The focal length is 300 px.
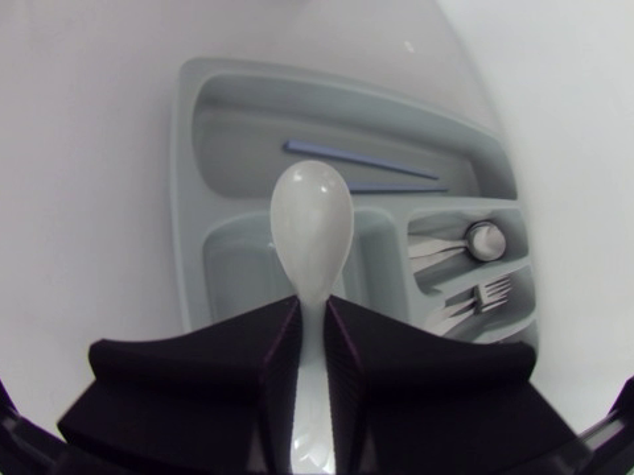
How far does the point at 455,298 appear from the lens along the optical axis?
0.843ft

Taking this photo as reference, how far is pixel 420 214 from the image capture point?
0.186 metres

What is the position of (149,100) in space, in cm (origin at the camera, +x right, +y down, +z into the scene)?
(-9.9, -8.0, 14.5)

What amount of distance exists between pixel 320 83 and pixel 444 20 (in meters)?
0.579

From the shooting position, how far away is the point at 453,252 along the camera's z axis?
27.8 centimetres

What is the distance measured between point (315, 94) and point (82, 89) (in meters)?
0.148

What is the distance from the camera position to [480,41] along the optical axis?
1.567 ft

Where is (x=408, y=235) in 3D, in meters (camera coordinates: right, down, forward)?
(0.075, -0.001, 0.239)

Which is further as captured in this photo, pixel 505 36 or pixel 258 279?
pixel 505 36

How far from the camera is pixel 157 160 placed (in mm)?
145

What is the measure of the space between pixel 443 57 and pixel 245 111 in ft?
1.357

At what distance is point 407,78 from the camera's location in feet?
1.018

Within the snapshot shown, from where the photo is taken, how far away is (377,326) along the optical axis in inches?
2.58

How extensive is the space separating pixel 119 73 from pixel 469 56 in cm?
66.1

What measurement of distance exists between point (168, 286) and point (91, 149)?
8.6cm

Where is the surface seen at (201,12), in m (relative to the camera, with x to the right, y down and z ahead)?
(-0.090, -0.173, 0.172)

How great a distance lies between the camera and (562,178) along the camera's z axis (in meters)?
0.414

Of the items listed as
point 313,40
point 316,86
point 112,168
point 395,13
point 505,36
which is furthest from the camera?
point 505,36

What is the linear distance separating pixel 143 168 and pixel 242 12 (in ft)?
0.535

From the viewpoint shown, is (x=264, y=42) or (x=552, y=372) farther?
(x=552, y=372)

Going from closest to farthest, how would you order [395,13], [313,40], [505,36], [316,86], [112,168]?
[112,168] → [316,86] → [313,40] → [395,13] → [505,36]

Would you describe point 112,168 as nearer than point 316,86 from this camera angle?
Yes

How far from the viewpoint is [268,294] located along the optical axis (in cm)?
16.2
